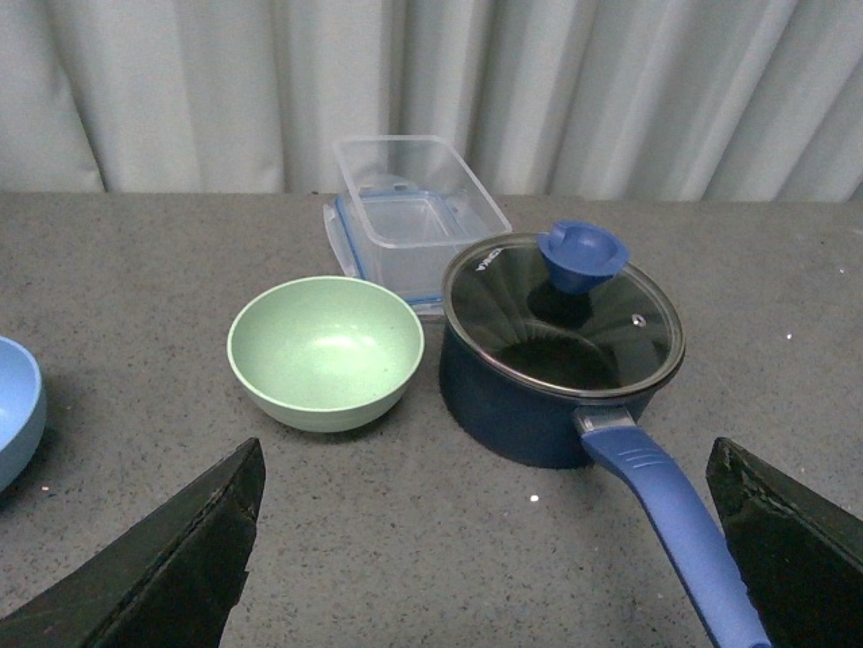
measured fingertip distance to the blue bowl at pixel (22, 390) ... 37.1 centimeters.
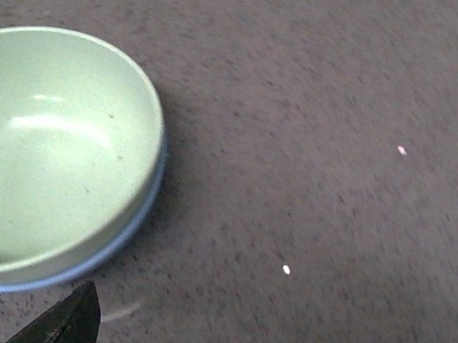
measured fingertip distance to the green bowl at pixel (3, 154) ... 24.0 centimeters.
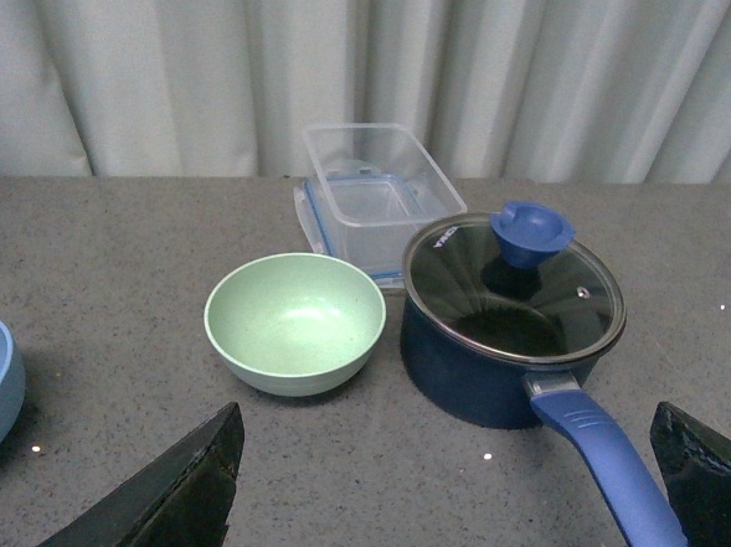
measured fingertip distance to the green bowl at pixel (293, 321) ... 33.9 centimeters.
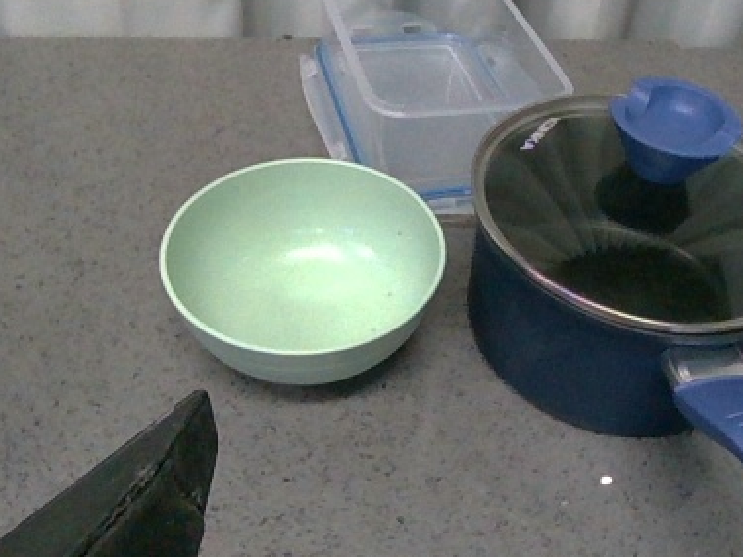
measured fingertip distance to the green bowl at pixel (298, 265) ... 33.8 centimeters.
